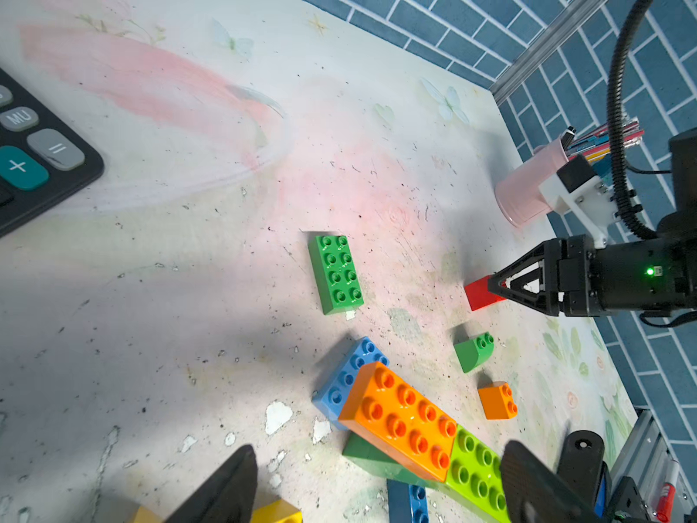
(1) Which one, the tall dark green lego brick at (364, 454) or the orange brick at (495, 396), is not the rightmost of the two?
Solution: the tall dark green lego brick
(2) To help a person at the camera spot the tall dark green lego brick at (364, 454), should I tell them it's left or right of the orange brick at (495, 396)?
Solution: left
